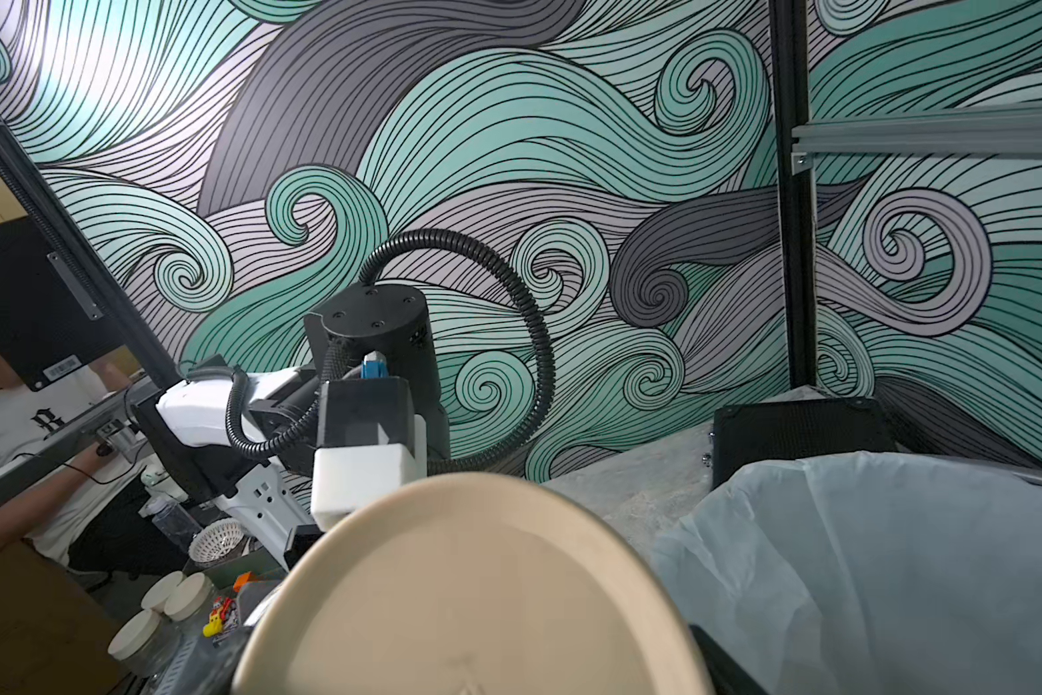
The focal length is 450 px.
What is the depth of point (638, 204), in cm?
70.2
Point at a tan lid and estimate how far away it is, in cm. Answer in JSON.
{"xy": [473, 654], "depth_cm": 7.7}
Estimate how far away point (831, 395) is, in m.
0.759
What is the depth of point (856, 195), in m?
0.594
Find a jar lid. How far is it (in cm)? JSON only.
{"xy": [193, 590], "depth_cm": 83.1}
